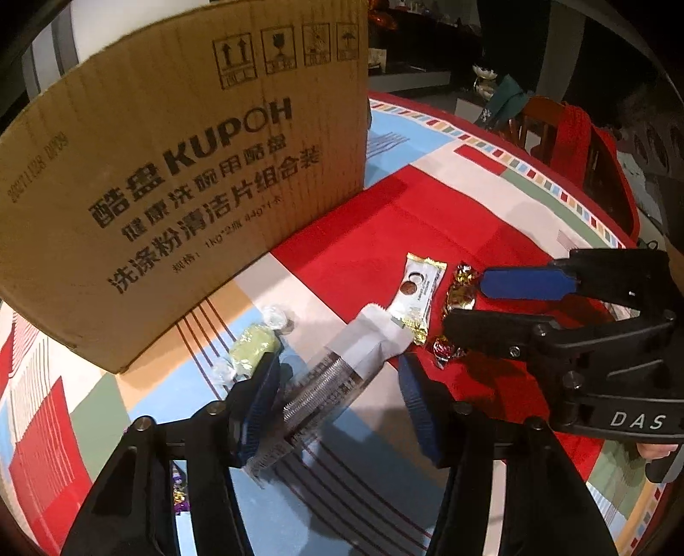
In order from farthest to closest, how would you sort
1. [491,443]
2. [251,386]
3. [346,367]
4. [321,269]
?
1. [321,269]
2. [346,367]
3. [251,386]
4. [491,443]

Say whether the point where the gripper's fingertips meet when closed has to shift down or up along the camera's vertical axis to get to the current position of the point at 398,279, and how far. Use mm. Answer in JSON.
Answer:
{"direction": "up", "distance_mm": 42}

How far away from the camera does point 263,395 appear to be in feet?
0.29

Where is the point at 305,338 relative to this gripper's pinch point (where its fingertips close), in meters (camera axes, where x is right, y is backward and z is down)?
(-0.018, -0.006, -0.010)

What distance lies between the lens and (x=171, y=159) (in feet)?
0.26

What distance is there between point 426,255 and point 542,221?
0.14 meters

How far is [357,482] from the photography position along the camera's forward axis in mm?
96

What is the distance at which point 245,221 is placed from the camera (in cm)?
13.5

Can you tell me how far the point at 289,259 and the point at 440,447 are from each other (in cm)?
13.6

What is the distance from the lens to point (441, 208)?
0.19 metres

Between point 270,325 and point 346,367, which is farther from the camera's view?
point 270,325

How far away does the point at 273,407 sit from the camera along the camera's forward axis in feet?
0.33

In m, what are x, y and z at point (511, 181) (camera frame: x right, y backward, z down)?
(0.181, -0.215, -0.115)

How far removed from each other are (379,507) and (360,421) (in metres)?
0.04

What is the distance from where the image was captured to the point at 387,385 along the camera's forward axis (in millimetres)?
121

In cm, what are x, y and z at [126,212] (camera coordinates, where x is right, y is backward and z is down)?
(-8.7, -7.8, -3.2)

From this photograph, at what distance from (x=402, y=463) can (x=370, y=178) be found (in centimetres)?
20.7

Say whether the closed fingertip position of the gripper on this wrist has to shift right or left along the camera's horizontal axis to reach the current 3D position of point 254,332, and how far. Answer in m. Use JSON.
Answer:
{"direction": "left", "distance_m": 0.042}

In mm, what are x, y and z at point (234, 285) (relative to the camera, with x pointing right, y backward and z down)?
(-65, -156, -4)

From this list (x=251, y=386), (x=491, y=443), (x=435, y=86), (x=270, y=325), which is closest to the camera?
(x=491, y=443)

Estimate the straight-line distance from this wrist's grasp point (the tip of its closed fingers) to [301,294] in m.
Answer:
0.04

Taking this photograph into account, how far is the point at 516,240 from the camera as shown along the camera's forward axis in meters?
0.17

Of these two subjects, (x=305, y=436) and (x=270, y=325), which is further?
(x=270, y=325)

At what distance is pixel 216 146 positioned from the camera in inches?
3.62

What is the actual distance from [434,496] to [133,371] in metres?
0.18

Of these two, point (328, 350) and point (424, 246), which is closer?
point (328, 350)

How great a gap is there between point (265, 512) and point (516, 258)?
22.1cm
